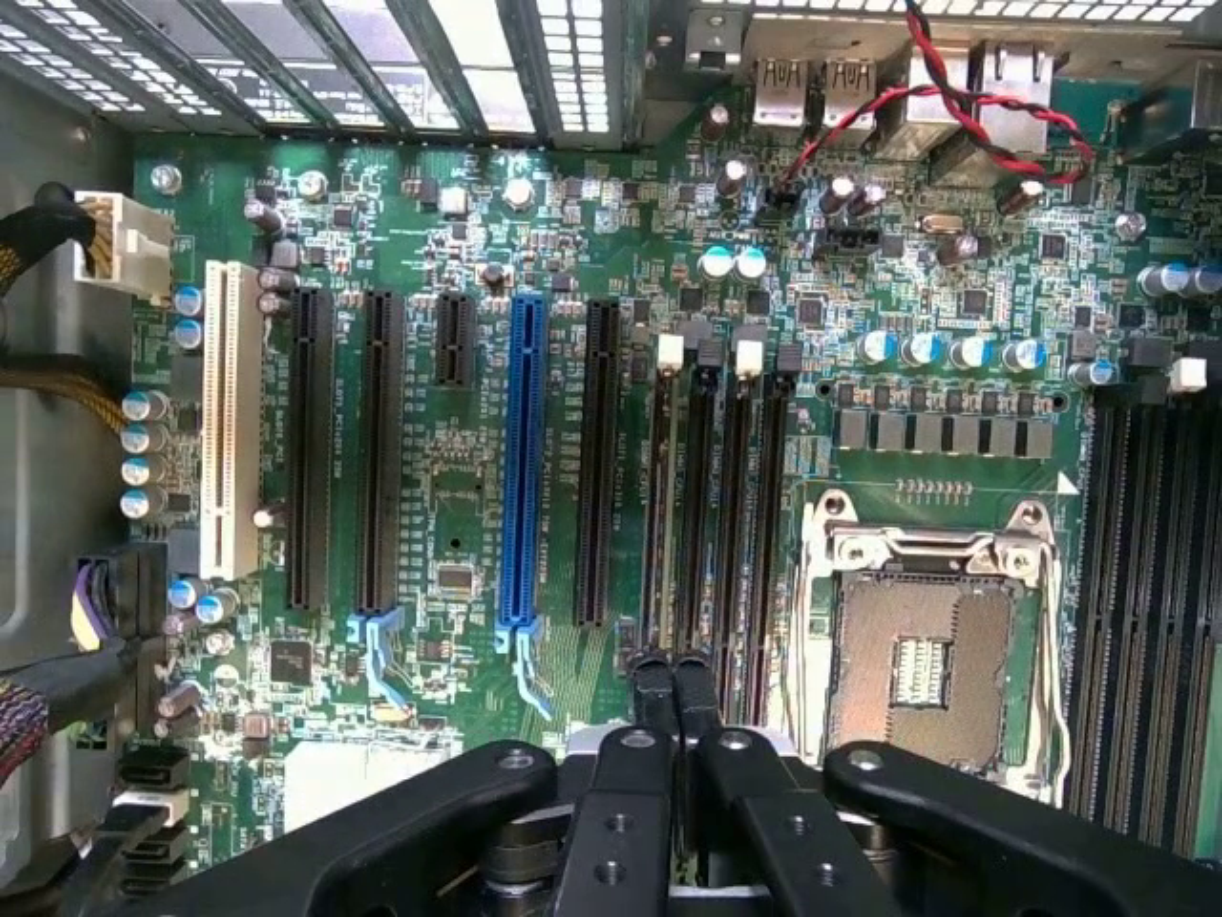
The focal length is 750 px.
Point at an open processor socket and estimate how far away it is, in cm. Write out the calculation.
Pixel: (932, 660)
Opposite edges: (796, 640), (1059, 653)
Size in pixels = √((1059 - 796)² + (653 - 640)²) = 263 px
Physical size ≈ 7.3 cm
Distance = focal length × physical size / size in pixels = 750 × 7.3 / 263 = 20.8 cm
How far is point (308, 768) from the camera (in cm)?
21.3
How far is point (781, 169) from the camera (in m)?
0.21
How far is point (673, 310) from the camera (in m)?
0.21
